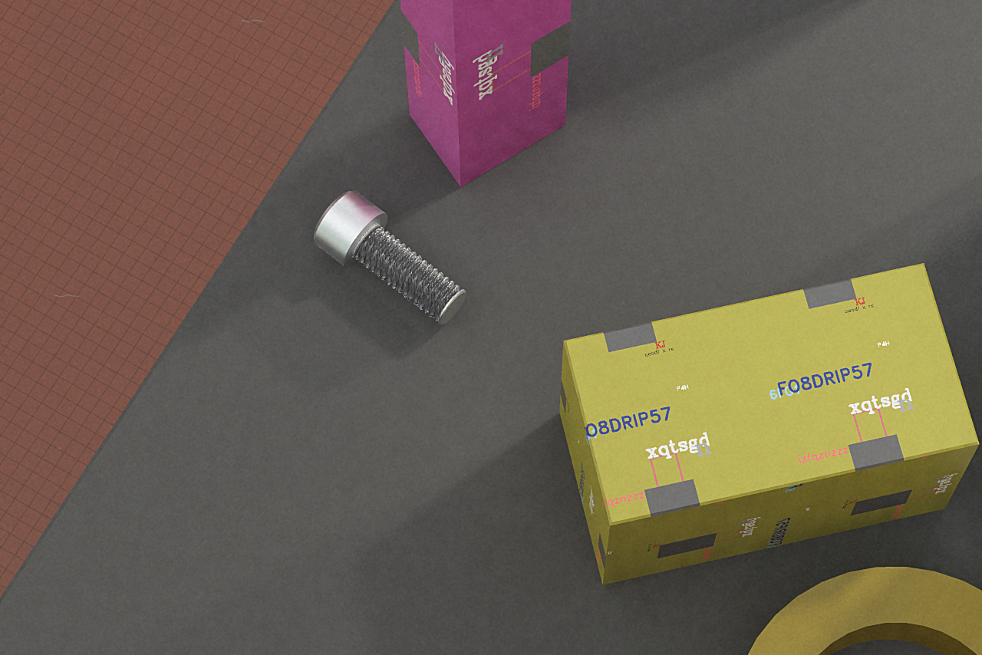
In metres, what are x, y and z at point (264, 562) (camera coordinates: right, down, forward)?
(-0.081, 0.084, 0.947)

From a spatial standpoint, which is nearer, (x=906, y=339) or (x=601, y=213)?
(x=906, y=339)

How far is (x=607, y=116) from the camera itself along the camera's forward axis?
39.65 inches

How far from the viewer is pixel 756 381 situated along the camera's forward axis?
0.889m

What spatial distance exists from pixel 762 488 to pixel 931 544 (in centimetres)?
10.1

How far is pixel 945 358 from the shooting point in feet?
2.924

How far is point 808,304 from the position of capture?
0.898m

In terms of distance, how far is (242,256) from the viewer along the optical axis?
98.8 cm

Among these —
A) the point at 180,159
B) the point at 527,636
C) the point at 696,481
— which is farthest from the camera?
the point at 180,159

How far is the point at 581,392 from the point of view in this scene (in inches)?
34.96

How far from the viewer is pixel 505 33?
902 millimetres

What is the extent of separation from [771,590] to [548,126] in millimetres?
193

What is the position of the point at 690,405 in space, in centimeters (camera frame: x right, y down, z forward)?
(6.6, 2.6, 88.6)

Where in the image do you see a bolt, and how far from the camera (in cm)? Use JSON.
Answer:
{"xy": [384, 255], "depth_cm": 96.8}

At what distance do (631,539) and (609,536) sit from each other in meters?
0.013

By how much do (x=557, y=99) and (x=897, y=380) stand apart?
0.576 ft

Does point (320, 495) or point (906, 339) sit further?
point (320, 495)

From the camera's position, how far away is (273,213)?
39.14 inches
